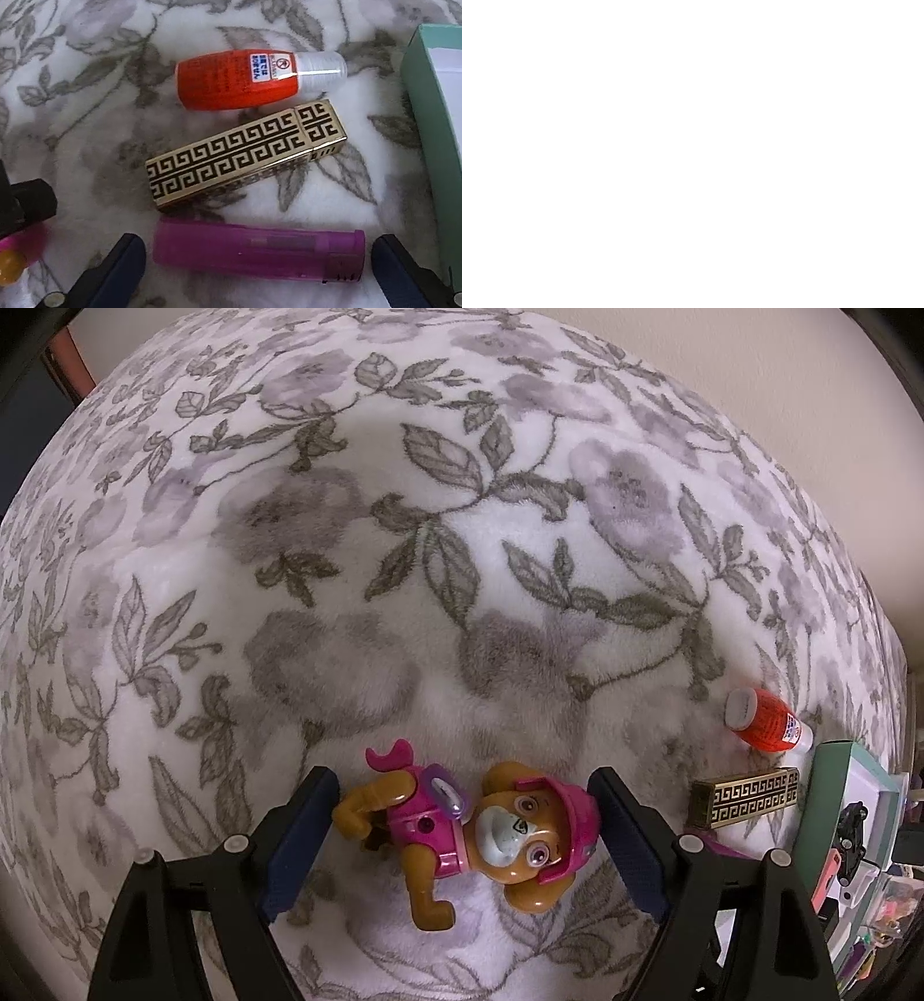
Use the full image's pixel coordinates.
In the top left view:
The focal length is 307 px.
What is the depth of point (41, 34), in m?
0.176
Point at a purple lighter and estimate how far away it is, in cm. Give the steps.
Pixel: (258, 251)
Endpoints: (258, 278), (260, 227)
Size in pixels = sqrt((260 - 258)**2 + (278 - 227)**2) = 51 px
Physical size ~ 1.8 cm
Distance = focal length * physical size / size in pixels = 307 * 1.8 / 51 = 10.8 cm
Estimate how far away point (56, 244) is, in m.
0.120
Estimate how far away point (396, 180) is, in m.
0.120
